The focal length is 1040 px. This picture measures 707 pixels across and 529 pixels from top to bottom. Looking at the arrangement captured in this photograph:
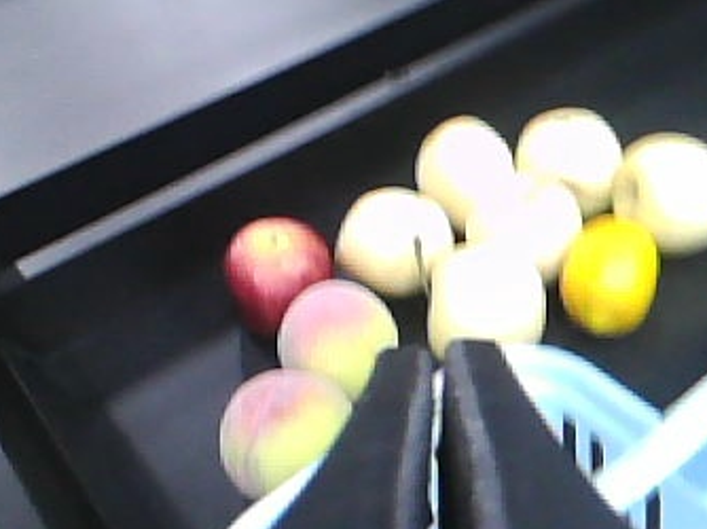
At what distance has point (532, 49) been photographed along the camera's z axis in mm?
908

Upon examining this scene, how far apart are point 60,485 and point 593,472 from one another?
0.325 m

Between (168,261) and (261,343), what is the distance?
0.103 metres

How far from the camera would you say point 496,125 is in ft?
2.973

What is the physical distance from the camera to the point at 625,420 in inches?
17.69

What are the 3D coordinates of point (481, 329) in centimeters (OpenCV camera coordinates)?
(7.8, 4.0, 64.3)

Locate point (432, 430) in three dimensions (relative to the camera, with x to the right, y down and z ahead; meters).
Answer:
(0.008, 0.016, 0.103)

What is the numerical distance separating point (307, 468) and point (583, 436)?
0.569 ft

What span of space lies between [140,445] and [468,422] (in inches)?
24.62

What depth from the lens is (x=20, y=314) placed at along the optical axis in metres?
0.750

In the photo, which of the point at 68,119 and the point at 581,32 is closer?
the point at 581,32

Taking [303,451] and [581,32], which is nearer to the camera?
[303,451]

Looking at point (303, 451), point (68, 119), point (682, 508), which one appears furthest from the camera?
point (68, 119)

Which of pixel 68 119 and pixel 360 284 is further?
pixel 68 119

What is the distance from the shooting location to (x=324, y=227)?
82.7 cm

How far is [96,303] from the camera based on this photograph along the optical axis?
78.1 cm

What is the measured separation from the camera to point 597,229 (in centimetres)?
69.1

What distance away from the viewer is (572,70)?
951mm

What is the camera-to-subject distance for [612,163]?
2.444 feet

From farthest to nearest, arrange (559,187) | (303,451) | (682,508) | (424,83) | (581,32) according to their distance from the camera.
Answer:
(581,32) > (424,83) > (559,187) > (303,451) > (682,508)

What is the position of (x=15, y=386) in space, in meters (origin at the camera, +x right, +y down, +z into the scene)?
(-0.216, 0.076, 0.710)

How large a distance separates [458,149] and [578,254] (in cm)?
13.9

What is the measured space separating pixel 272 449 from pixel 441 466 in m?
0.491
